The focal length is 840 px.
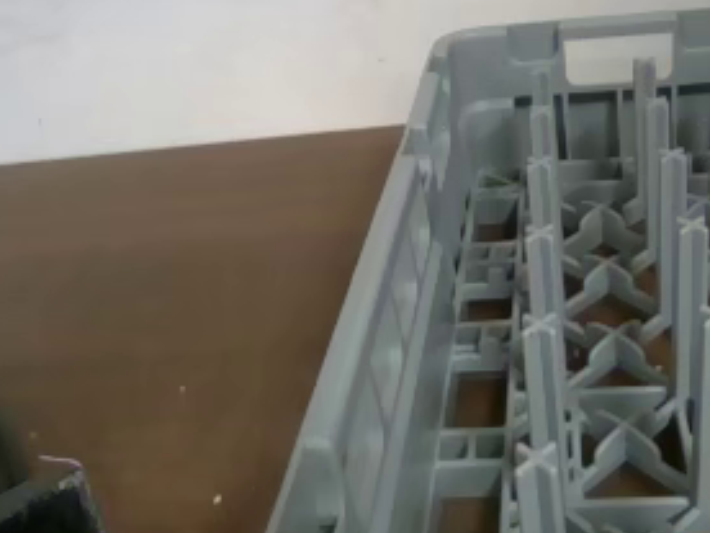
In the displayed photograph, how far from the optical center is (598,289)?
376 millimetres

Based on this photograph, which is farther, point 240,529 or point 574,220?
point 574,220

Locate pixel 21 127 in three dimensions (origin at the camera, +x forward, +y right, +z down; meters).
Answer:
(0.679, -0.249, -0.108)

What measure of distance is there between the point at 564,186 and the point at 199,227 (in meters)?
0.232

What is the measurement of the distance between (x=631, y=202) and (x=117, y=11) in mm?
392

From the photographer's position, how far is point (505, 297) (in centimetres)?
39.9

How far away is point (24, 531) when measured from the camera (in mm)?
88

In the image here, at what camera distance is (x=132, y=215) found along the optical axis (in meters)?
0.581

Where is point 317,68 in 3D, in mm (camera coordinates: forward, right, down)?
(615, -25, -145)

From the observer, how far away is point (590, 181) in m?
0.466

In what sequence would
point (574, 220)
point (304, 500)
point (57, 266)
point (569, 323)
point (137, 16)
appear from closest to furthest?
point (304, 500)
point (569, 323)
point (574, 220)
point (57, 266)
point (137, 16)

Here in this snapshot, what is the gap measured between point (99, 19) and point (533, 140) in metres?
0.346

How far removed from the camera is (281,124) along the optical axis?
0.645 metres

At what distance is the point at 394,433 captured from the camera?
0.861 feet

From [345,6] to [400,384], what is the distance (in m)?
0.380

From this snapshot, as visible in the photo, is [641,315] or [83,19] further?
[83,19]

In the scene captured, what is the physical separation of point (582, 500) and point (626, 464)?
0.031m

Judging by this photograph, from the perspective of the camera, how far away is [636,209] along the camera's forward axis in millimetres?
432

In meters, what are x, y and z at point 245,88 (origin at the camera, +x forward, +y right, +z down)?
(0.633, -0.078, -0.132)

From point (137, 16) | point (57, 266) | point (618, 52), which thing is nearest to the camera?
point (618, 52)

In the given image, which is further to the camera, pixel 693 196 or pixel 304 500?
pixel 693 196

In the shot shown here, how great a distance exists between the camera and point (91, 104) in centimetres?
66.0
